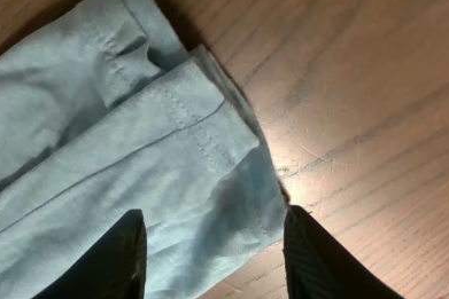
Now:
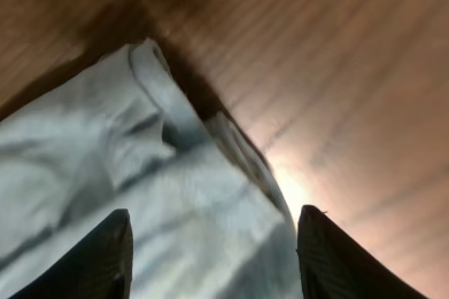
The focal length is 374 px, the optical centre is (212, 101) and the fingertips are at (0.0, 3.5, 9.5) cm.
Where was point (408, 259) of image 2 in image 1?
[376, 196]
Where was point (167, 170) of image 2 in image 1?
[152, 86]
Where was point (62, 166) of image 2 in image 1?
[61, 91]
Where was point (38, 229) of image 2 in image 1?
[39, 150]
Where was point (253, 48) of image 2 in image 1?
out of view
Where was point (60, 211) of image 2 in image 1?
[58, 132]
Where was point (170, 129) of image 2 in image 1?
[155, 52]
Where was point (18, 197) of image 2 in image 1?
[22, 120]
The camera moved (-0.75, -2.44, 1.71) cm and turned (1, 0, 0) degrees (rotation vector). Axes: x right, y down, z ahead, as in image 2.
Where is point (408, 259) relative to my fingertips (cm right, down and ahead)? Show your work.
In image 1: (376, 196)
Lens distortion: small
Corrected for the turn = (376, 196) rotated by (-1, 0, 0) degrees = (377, 203)
Parallax in y = 203 - 259 = -56 px
Pixels from centre = 203 - 101 = 102 px
Depth = (focal length · move down - pixels from centre · move ahead) / parallax = (374 · (-2.44) - 102 · 1.71) / (-56) = (-912.56 - 174.42) / (-56) = -1086.98 / (-56) = 19.4 cm
Right of the camera ≈ 10.2 cm
Down from the camera ≈ 8.4 cm
Offset = (right, down, depth) - fingertips = (10.2, 8.4, 19.4) - (0.0, 3.5, 9.5) = (10.2, 4.9, 9.9) cm
Is that point where the fingertips would close? no
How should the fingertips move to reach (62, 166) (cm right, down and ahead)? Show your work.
In image 1: (61, 91)
Lens distortion: small
Corrected for the turn = (61, 91) rotated by (-1, 0, 0) degrees = (61, 98)
Parallax in y = 98 - 166 = -68 px
Pixels from centre = 98 - 101 = -3 px
Depth = (focal length · move down - pixels from centre · move ahead) / parallax = (374 · (-2.44) - (-3) · 1.71) / (-68) = (-912.56 - (-5.13)) / (-68) = -907.43 / (-68) = 13.3 cm
Right of the camera = (x - centre x) · depth / focal length = (62 - 212) · 13.3 / 374 = -5.3 cm
Down from the camera = (y - centre y) · depth / focal length = (166 - 101) · 13.3 / 374 = 2.3 cm
Offset = (right, down, depth) - fingertips = (-5.3, 2.3, 13.3) - (0.0, 3.5, 9.5) = (-5.3, -1.2, 3.8) cm
Is that point where the fingertips would close? no
